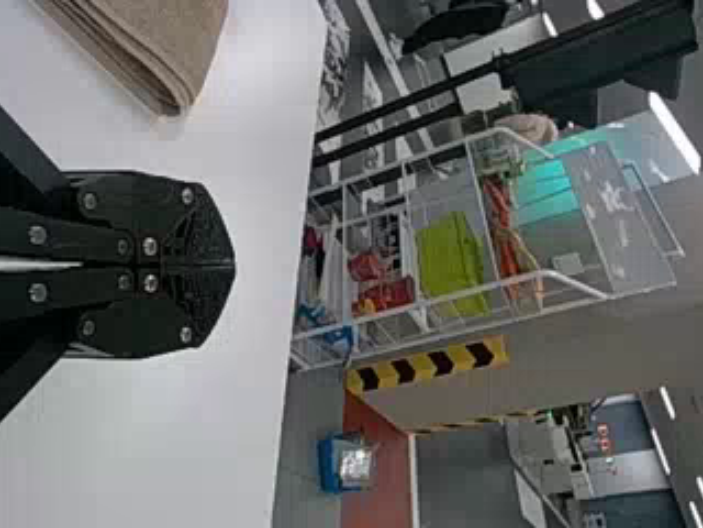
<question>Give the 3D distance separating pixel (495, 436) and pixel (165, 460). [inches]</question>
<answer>Looks like 215.7in.</answer>
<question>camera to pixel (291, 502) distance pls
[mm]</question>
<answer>Pixel (291, 502) sits about 1768mm away.</answer>
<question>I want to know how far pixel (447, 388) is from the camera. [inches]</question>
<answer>Around 94.2in.</answer>
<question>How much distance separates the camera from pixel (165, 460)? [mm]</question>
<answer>The depth is 331mm.</answer>
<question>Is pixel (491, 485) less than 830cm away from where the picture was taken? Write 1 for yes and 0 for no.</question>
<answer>1</answer>
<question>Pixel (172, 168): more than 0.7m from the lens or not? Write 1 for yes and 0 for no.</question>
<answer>0</answer>
